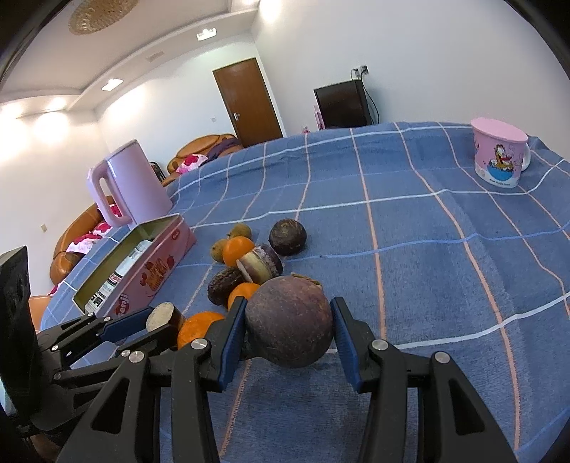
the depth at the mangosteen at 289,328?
9.1 centimeters

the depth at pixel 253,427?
9.7 centimeters

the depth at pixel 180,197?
51.2 centimeters

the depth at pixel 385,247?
18.3 centimeters

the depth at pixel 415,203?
22.0 centimeters

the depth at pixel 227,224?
31.7 centimeters

